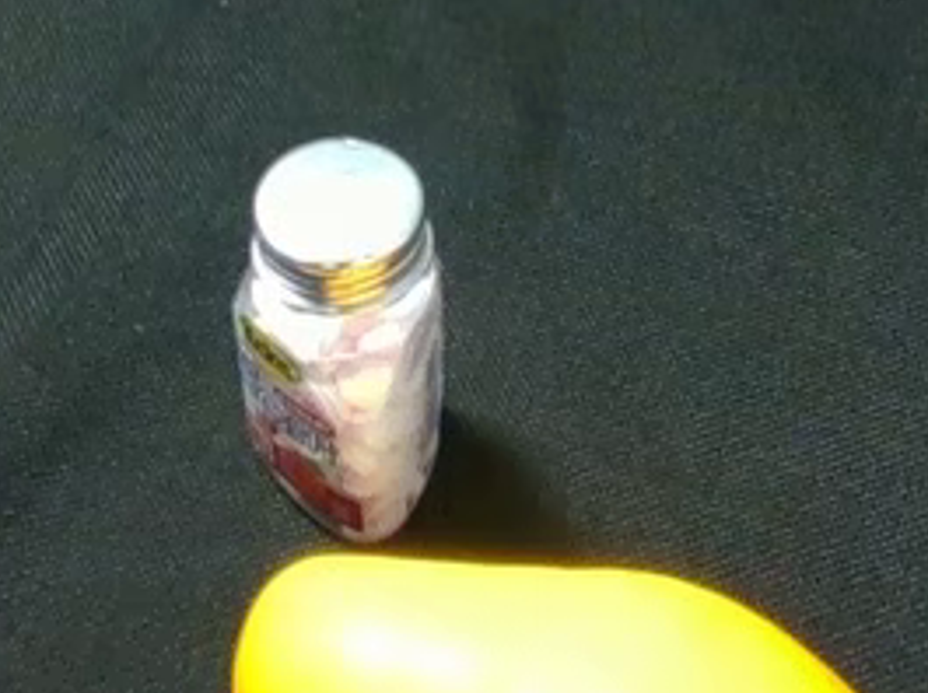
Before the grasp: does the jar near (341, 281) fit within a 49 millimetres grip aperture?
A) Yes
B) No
A

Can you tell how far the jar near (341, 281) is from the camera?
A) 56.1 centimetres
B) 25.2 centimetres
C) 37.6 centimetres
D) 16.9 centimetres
C

